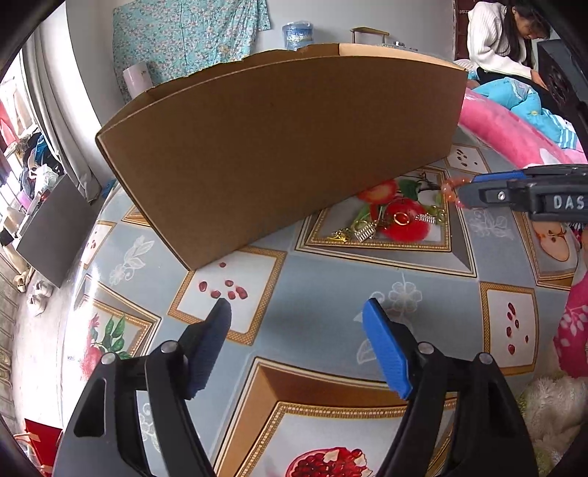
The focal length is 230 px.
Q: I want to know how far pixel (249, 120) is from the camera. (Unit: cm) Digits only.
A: 9.7
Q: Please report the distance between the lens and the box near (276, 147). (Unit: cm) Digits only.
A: 11.6
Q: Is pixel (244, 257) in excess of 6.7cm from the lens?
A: Yep.
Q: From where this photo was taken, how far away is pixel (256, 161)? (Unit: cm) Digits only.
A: 11.8
